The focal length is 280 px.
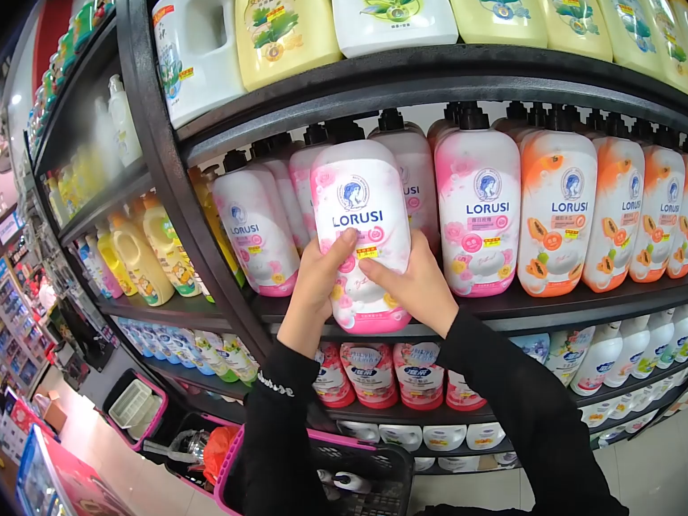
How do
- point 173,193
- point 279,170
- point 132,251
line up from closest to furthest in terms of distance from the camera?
point 173,193
point 279,170
point 132,251

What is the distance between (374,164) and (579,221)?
25.0cm

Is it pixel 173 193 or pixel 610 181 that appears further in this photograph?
pixel 173 193

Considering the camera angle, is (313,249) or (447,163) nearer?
(447,163)

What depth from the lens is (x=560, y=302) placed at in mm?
295

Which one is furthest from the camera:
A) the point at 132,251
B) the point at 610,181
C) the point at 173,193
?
the point at 132,251

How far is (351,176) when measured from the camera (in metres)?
0.277

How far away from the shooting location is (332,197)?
0.949 feet

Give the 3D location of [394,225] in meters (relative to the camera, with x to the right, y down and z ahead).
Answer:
(0.053, -0.034, 0.283)

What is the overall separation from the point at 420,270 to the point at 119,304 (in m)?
0.935

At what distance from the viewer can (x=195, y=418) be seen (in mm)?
957

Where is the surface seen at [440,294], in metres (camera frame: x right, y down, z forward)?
(0.099, 0.038, 0.268)

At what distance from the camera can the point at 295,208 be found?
44.3 cm

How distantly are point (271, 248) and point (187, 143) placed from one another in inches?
7.82

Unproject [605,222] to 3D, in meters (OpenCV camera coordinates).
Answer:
(0.322, -0.047, 0.220)

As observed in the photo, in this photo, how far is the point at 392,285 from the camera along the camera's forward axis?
0.276 meters

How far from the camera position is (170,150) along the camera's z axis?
0.283 m

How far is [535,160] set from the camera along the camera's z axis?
0.228 metres

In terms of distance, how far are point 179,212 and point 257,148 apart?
0.557 feet

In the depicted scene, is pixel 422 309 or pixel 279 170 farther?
pixel 279 170

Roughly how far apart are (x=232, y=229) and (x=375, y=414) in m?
0.564

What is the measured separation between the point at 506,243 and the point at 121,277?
896 mm

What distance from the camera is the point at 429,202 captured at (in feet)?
1.231
